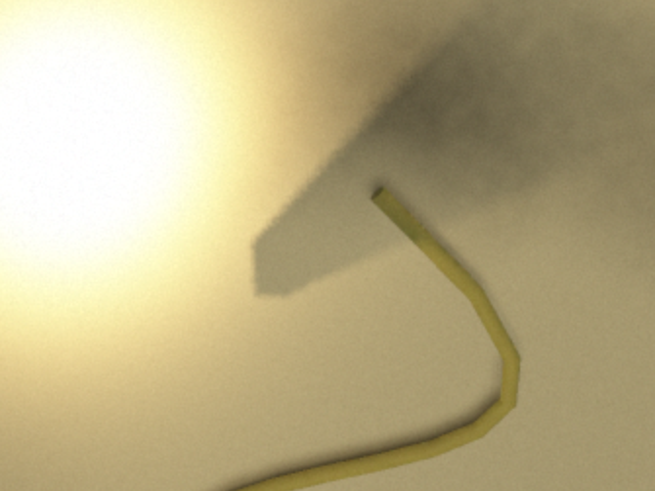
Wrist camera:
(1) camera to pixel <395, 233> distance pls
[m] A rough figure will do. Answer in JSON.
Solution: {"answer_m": 0.22}
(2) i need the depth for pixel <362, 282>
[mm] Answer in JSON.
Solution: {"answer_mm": 229}
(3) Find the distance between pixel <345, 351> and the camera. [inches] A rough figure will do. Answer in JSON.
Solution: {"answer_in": 9}
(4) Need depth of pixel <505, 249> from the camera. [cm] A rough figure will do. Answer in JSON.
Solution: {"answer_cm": 23}
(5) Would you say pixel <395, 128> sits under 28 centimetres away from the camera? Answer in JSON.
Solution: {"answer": true}
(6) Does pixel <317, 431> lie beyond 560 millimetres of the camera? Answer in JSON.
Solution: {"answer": false}
